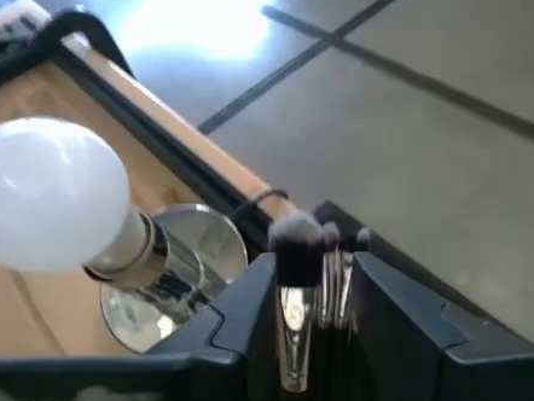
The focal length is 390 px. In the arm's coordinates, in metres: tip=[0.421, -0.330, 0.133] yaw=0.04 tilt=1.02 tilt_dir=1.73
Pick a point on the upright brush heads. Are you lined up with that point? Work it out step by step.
Upright brush heads: pixel (305, 238)
Going straight down, the gripper lands at: (326, 292)
Error right in the image ≈ -0.005 m
Error up in the image ≈ 0.016 m
Image right, in the arm's axes = (cos(yaw), sin(yaw)) = (cos(0.04), sin(0.04)) = (0.999, 0.040)
Image up, in the arm's axes = (-sin(yaw), cos(yaw)) = (-0.040, 0.999)
Move = error right × image right + error up × image up = -0.005 × (0.999, 0.040) + 0.016 × (-0.040, 0.999) = (-0.006, 0.016) m
Target = tip + move = (0.421, -0.330) + (-0.006, 0.016) = (0.415, -0.314) m
Distance to move = √((-0.006)² + 0.016²) = 0.017 m
Lined up (within 0.02 m)? 0.017 < 0.02, so yes
